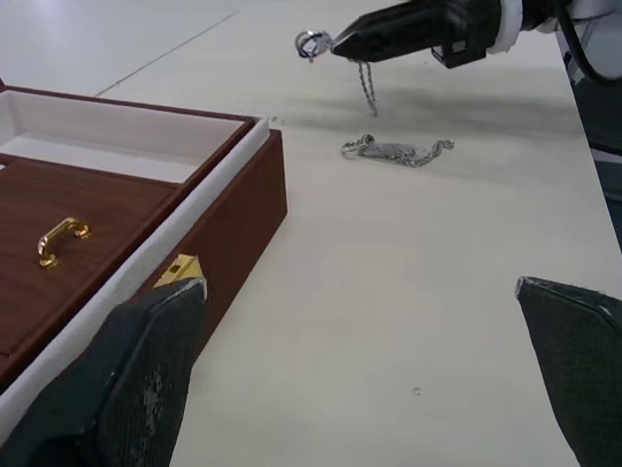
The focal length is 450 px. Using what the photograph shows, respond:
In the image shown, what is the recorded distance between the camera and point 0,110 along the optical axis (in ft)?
0.822

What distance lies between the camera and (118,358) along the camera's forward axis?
2.55 inches

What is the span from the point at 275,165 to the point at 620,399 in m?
0.180

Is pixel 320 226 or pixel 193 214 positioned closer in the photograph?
pixel 193 214

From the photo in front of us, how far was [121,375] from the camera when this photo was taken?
2.45 inches

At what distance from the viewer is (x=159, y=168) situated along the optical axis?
239 millimetres

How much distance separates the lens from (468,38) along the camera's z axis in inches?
11.37

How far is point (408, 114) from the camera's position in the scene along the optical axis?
13.57 inches

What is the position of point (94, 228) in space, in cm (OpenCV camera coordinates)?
(-7.1, -0.2, 14.9)

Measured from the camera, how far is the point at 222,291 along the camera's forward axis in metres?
0.189

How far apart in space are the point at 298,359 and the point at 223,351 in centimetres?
3.0

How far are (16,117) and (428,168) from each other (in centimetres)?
24.1

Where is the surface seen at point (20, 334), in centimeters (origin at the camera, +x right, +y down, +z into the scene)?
(-7.4, 2.6, 11.5)

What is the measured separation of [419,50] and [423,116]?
0.175 ft

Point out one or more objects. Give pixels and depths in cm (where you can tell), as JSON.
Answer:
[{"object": "jewelry box", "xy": [223, 220], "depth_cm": 18.0}, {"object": "tray", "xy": [23, 232], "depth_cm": 14.7}, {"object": "pale worktop", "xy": [414, 305], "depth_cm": 19.4}, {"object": "thin silver chain", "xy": [366, 81]}]

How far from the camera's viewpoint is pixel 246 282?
21.0 cm

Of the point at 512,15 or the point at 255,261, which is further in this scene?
the point at 512,15
